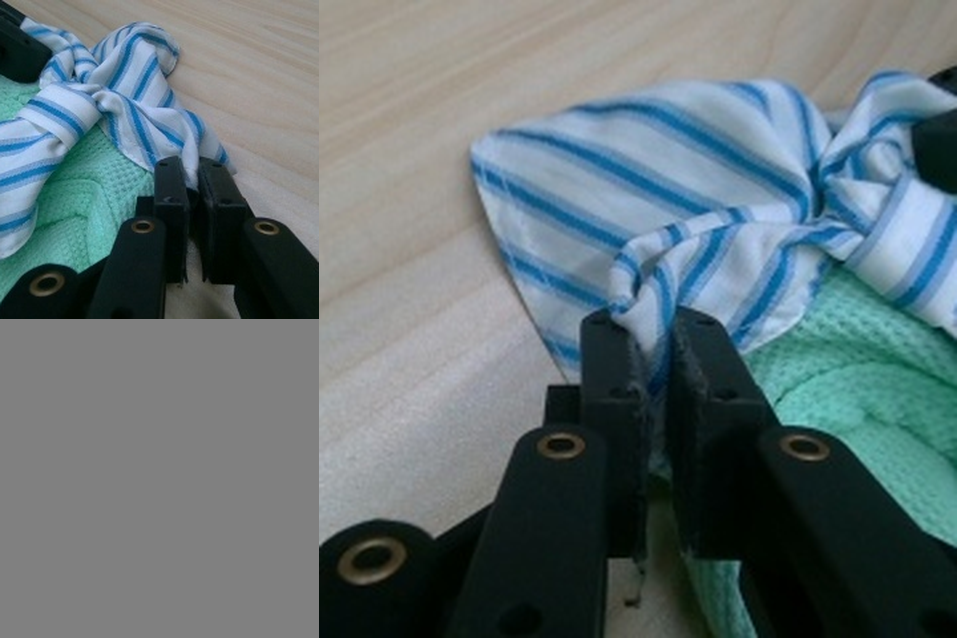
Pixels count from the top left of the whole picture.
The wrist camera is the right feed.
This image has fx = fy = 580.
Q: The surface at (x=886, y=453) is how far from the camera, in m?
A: 0.101 metres
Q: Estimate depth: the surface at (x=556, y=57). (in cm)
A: 15.7 centimetres
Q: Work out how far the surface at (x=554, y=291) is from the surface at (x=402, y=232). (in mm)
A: 44 millimetres
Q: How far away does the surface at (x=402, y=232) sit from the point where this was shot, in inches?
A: 4.9 inches
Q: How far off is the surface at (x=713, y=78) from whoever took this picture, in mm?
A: 167 millimetres
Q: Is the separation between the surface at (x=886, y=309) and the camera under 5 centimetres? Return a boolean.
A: false
